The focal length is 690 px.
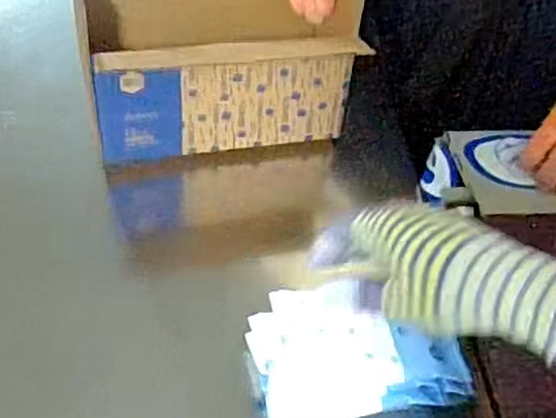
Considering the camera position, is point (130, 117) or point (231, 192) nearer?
point (130, 117)

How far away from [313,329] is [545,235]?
229mm

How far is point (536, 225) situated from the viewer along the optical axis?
1.988ft

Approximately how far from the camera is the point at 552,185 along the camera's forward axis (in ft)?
1.98

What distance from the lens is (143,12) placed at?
0.66 m

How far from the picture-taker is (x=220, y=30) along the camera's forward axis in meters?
0.69

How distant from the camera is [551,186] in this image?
605mm

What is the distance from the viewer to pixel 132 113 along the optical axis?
62.6 cm

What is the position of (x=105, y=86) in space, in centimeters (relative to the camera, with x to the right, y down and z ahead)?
(-15.2, -10.9, 59.9)

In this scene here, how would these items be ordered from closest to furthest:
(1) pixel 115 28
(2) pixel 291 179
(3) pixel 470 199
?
(3) pixel 470 199
(1) pixel 115 28
(2) pixel 291 179

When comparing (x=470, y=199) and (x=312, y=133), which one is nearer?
(x=470, y=199)

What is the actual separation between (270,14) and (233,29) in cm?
4.0

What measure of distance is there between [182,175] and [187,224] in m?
0.06

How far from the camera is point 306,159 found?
2.367 ft

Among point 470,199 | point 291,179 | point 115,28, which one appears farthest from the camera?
point 291,179

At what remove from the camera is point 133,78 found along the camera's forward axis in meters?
0.60

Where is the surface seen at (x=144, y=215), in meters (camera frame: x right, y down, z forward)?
(-0.136, 0.006, 0.696)

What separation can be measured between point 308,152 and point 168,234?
16.9 centimetres

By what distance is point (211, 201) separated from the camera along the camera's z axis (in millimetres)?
712

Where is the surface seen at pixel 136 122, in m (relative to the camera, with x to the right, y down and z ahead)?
(-0.132, -0.081, 0.634)

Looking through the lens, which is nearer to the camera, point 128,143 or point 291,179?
point 128,143

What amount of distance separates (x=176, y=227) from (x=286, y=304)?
21.8 centimetres

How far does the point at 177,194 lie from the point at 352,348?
0.27m
